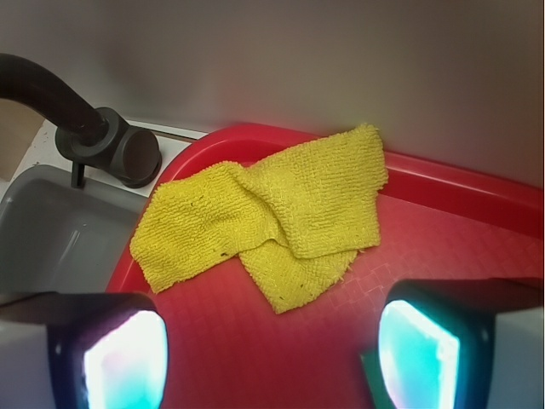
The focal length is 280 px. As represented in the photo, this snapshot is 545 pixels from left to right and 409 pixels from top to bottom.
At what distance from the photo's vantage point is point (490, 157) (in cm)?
12.8

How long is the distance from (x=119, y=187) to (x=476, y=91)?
21.5 centimetres

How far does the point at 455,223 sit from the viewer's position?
0.140m

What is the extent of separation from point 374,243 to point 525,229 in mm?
79

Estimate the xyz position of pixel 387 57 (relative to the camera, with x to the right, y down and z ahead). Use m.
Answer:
(0.051, -0.061, 0.109)

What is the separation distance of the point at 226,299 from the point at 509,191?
154 millimetres

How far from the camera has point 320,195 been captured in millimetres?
138

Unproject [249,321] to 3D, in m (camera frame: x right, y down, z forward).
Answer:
(-0.005, 0.059, 0.147)

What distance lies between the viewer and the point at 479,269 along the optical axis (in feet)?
0.427

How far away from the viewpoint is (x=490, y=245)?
0.435 ft

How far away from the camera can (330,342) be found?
136 millimetres

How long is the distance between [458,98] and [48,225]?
0.918ft

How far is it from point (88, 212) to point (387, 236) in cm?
20.8

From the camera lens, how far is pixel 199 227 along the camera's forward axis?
0.158m

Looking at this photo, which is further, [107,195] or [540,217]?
[107,195]

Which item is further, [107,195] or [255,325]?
[107,195]

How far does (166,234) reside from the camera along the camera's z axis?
0.156 meters

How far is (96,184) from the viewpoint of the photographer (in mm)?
205

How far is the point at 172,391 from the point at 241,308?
0.188 feet

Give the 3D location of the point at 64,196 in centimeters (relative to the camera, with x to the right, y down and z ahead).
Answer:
(-15.5, -1.0, 21.6)

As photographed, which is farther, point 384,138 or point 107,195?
point 107,195
